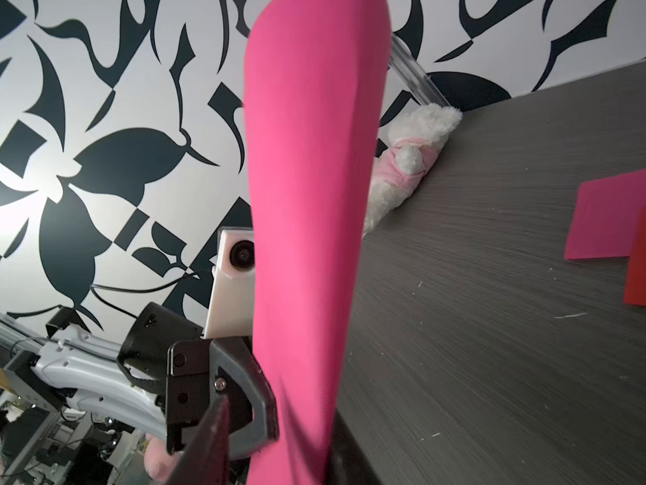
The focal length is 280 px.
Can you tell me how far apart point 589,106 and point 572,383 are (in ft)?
1.174

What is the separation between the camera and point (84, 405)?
333mm

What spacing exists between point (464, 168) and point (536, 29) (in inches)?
8.09

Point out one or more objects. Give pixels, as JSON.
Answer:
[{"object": "paper", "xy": [308, 209]}]

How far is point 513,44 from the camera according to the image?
541 mm

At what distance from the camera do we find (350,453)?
7.0 cm

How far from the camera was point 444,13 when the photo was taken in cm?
56.3

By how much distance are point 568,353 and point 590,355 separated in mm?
14

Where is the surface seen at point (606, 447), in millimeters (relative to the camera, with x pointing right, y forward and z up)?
(209, 248, -143)

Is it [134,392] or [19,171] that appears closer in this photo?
[134,392]

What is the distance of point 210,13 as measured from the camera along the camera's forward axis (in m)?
0.568

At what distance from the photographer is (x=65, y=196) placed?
540 mm

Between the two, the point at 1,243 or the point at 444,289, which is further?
the point at 1,243

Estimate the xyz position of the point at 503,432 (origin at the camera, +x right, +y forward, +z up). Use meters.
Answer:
(0.166, 0.295, -0.166)

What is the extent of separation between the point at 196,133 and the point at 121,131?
0.156 m

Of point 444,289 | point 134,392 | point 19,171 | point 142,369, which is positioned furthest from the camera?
point 19,171

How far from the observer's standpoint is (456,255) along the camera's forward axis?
1.522ft

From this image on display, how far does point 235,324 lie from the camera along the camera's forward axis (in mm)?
197
